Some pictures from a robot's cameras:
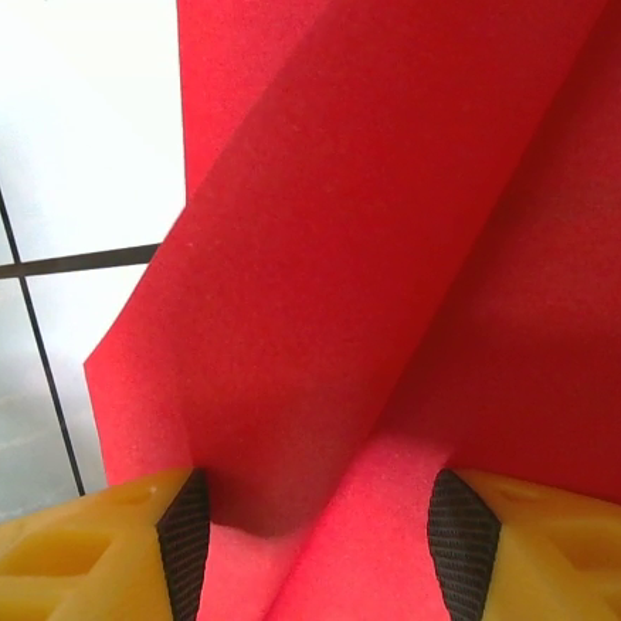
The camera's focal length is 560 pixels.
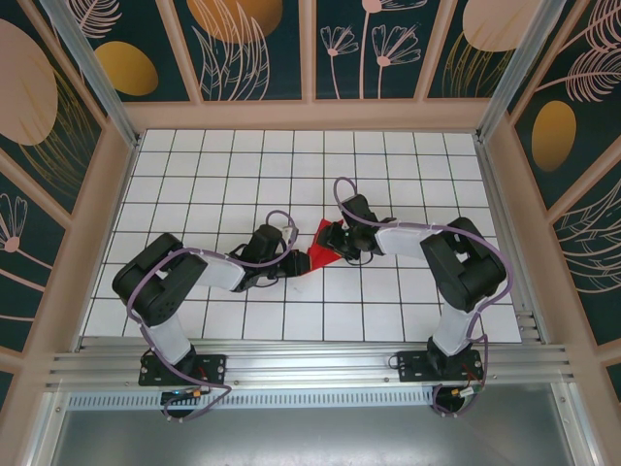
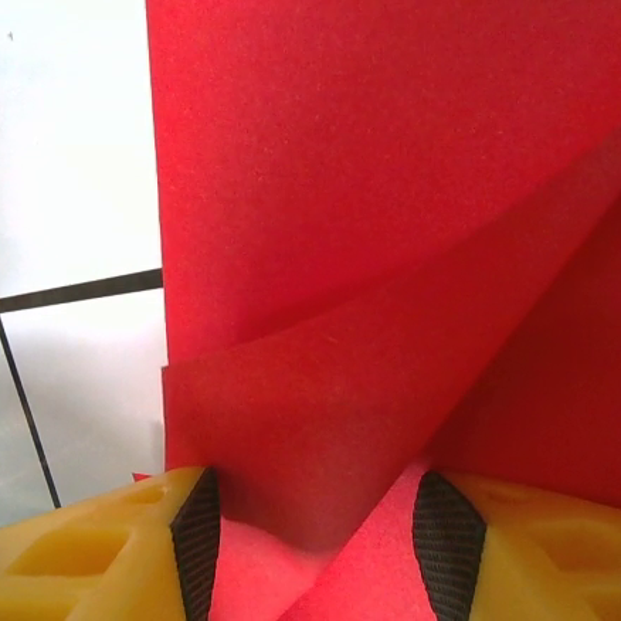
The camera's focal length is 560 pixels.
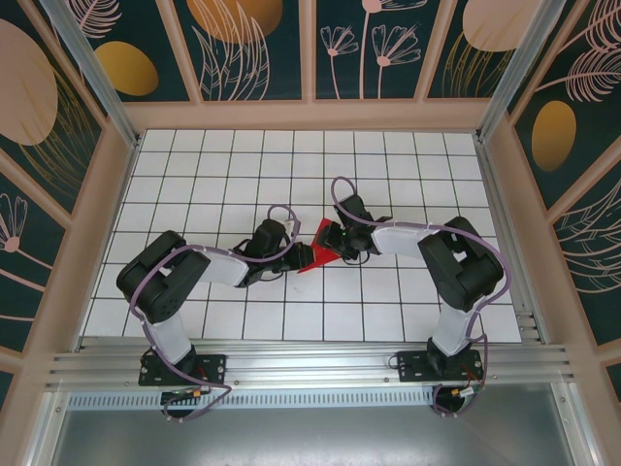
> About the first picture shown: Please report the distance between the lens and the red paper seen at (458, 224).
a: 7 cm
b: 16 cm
a
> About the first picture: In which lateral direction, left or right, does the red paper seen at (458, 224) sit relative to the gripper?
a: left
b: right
b
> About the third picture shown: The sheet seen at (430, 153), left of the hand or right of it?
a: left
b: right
b
